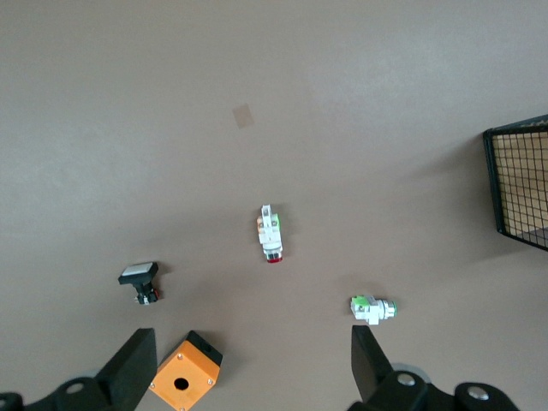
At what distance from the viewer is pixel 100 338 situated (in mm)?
542

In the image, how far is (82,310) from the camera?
0.533m

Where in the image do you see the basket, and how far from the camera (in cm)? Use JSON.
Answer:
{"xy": [517, 187], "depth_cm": 44.8}

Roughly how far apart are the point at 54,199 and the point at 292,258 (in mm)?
373

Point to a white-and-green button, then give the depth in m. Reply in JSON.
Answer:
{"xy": [371, 306], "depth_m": 0.490}

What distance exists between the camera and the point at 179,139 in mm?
481

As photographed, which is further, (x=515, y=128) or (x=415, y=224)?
(x=415, y=224)

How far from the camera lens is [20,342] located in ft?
1.785

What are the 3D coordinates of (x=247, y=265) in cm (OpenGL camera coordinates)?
(-4.6, -8.8, -51.6)

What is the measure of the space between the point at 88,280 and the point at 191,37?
15.76 inches

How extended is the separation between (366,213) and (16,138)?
1.735 feet

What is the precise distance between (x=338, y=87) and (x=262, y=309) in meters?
0.354

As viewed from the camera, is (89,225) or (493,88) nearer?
(493,88)

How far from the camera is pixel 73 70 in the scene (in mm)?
464

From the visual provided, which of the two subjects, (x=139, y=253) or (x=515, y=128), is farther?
(x=139, y=253)

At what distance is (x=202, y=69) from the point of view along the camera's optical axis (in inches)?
18.21

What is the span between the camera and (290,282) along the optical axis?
1.707ft

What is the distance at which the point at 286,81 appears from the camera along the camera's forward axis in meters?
0.464

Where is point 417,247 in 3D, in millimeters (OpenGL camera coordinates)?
(216, -59, -507)

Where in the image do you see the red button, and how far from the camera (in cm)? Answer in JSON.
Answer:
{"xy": [271, 234], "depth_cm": 46.9}
